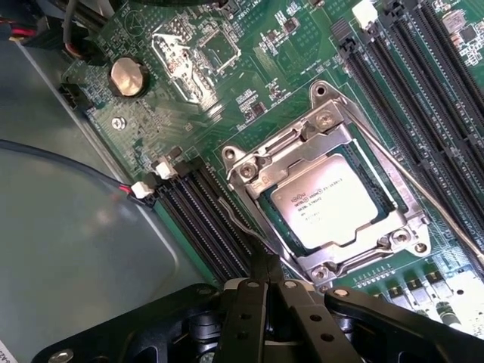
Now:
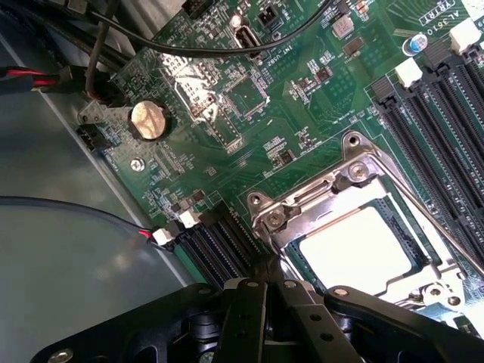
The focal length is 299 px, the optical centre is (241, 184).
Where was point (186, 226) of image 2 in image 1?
[162, 177]
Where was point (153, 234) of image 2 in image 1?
[132, 188]
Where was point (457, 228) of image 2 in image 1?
[420, 172]
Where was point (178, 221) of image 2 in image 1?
[155, 174]
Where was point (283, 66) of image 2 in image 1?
[252, 19]
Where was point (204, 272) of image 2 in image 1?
[183, 229]
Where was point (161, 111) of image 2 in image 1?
[138, 67]
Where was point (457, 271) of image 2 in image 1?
[422, 216]
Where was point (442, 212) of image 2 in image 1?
[407, 159]
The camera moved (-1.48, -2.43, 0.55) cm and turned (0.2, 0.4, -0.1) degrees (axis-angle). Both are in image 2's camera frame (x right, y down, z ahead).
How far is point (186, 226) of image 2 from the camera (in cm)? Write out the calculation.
In image 1: (162, 177)
Lens distortion: small
With the camera's turn undone = (162, 177) rotated by (-0.2, -0.4, 0.1) degrees = (160, 178)
Shift in y = 178 - 226 = -48 px
Pixels from centre = 178 - 184 = -6 px
Depth = (focal length * move down - pixels from centre * move ahead) / shift = (299 * (-2.43) - (-6) * 0.55) / (-48) = (-726.57 - (-3.3)) / (-48) = -723.27 / (-48) = 15.1 cm
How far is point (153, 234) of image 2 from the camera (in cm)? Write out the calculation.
In image 1: (132, 188)
Lens distortion: small
With the camera's turn undone = (132, 188) rotated by (-0.2, -0.4, 0.1) degrees = (130, 189)
Shift in y = 189 - 234 = -45 px
Pixels from centre = 189 - 184 = 5 px
Depth = (focal length * move down - pixels from centre * move ahead) / shift = (299 * (-2.43) - 5 * 0.55) / (-45) = (-726.57 - 2.75) / (-45) = -729.32 / (-45) = 16.2 cm
